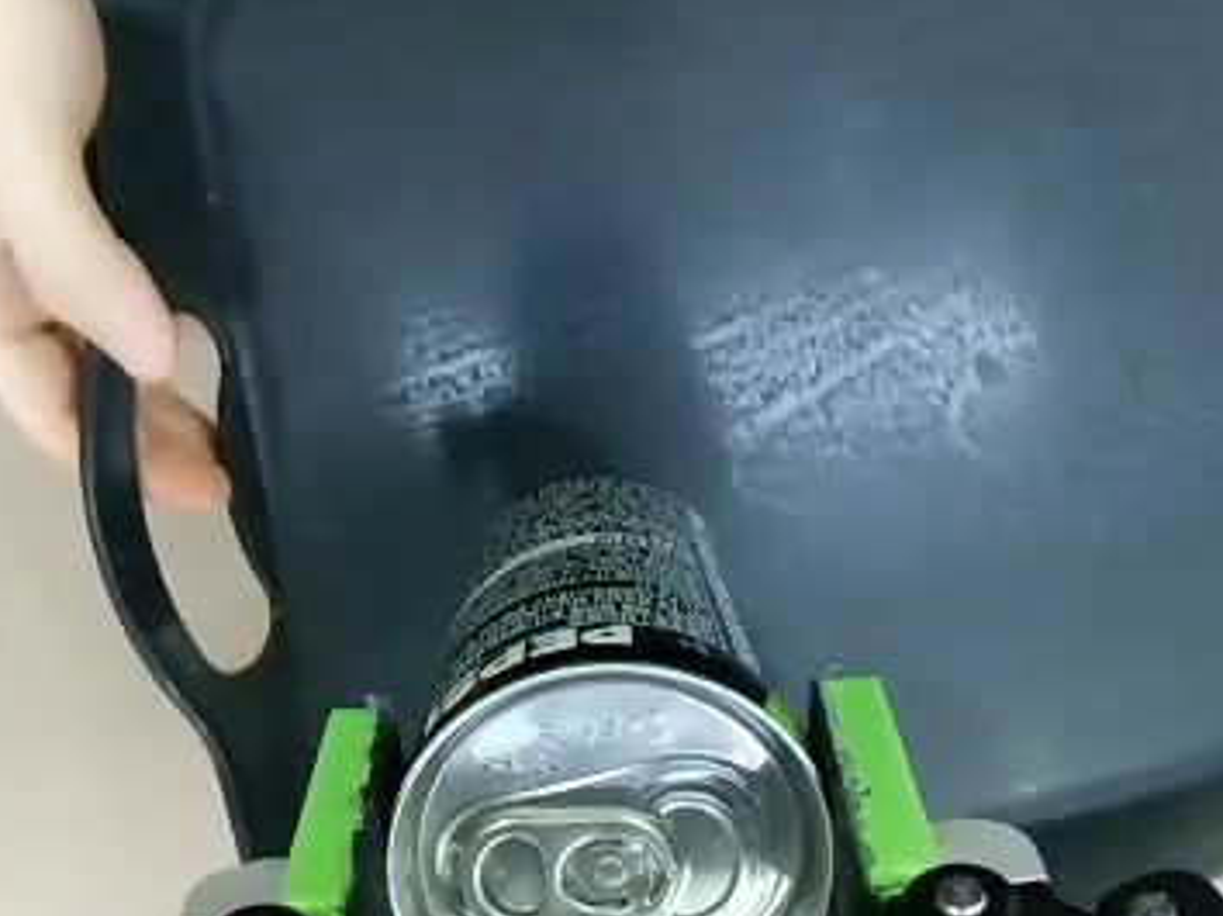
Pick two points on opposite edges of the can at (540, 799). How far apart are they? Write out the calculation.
True size ~ 4.5 cm
Edges: (389, 868), (766, 696)
Apparent size = sqrt((766 - 389)**2 + (868 - 696)**2) = 414 px
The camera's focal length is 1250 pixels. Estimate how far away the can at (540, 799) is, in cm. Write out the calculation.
Depth = focal length * true size / apparent size = 1250 * 4.5 / 414 = 13.6 cm
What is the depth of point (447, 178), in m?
0.28
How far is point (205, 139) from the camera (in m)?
0.28
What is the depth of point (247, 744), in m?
0.28
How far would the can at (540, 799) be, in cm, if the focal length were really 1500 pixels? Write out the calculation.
Depth = focal length * true size / apparent size = 1500 * 4.5 / 414 = 16.3 cm
